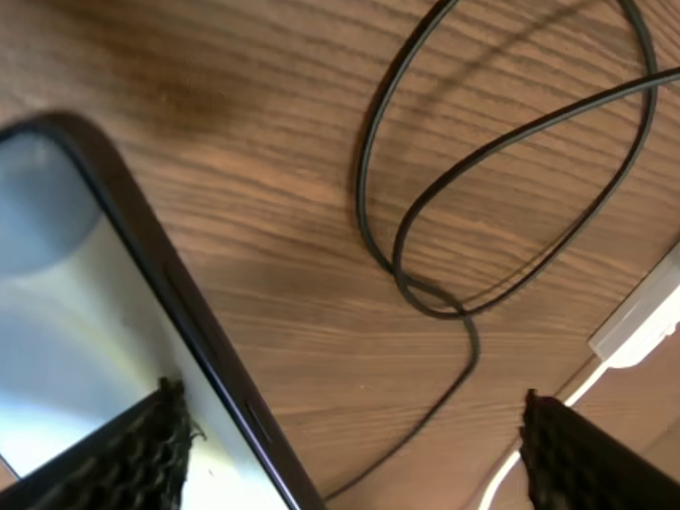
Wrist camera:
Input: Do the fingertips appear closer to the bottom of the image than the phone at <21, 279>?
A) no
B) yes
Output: B)
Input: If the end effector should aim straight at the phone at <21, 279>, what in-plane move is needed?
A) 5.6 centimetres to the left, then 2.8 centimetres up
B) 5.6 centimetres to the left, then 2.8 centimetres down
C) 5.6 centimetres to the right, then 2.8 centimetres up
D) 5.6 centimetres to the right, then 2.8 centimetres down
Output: A)
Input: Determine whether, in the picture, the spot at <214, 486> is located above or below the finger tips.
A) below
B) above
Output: A)
